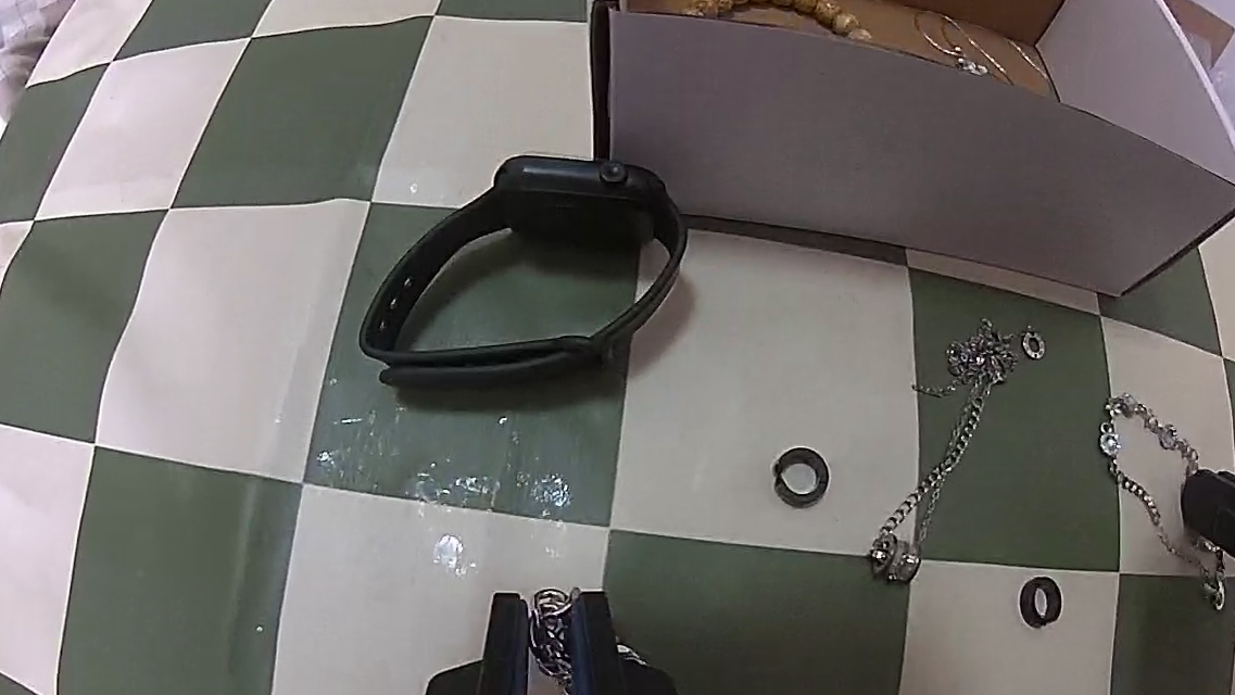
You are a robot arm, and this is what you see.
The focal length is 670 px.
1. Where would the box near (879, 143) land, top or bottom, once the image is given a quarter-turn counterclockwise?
top
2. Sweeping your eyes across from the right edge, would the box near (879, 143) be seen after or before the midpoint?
before
